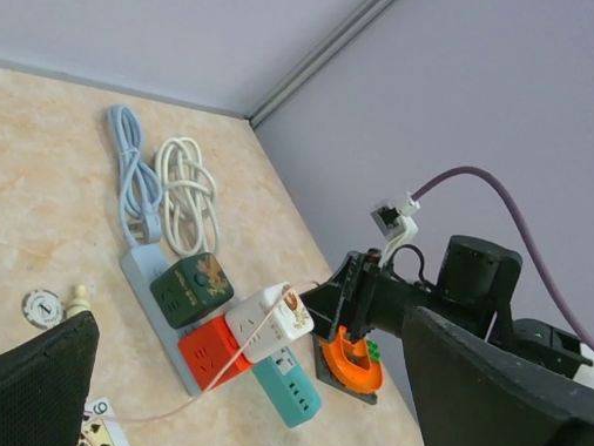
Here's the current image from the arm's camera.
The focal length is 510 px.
Input: Suppose something hits the card at pixel [103, 432] on the side opposite the white cube socket. Does the card at pixel [103, 432] move right or left in the image?
Output: right
Input: Should a rope on the card at pixel [103, 432] be pulled leftwards to centre it in the frame?
Output: no
